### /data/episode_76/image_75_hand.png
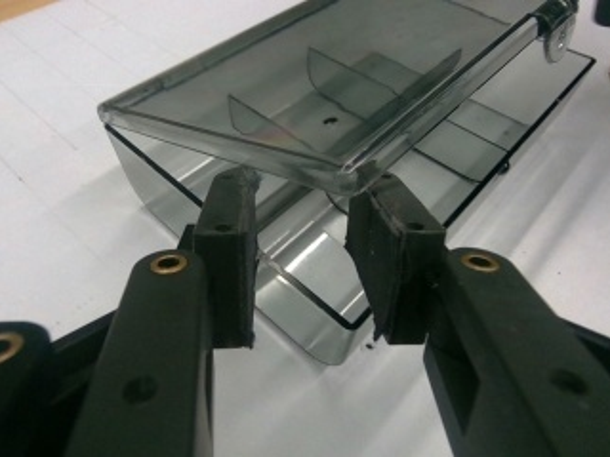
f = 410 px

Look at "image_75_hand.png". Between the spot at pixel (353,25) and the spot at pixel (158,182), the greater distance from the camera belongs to the spot at pixel (353,25).
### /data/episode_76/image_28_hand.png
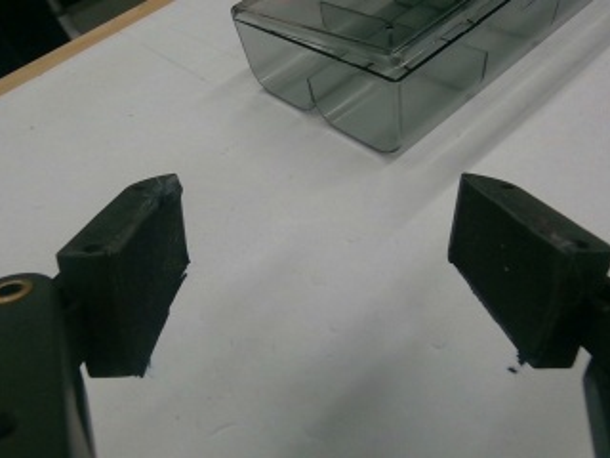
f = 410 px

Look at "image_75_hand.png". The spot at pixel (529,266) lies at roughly 7.1 inches from the camera.
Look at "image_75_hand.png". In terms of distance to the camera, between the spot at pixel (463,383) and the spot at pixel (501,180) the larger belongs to the spot at pixel (501,180).
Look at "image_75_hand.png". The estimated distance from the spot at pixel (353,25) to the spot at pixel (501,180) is 4.8 inches.
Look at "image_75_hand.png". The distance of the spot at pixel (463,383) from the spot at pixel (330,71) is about 8.1 inches.
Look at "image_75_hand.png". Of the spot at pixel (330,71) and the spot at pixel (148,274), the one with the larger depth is the spot at pixel (330,71).
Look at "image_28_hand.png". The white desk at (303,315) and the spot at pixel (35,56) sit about 65.4 inches from each other.
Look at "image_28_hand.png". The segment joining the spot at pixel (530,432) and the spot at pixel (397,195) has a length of 4.0 inches.
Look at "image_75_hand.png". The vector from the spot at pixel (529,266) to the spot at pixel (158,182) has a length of 6.1 inches.
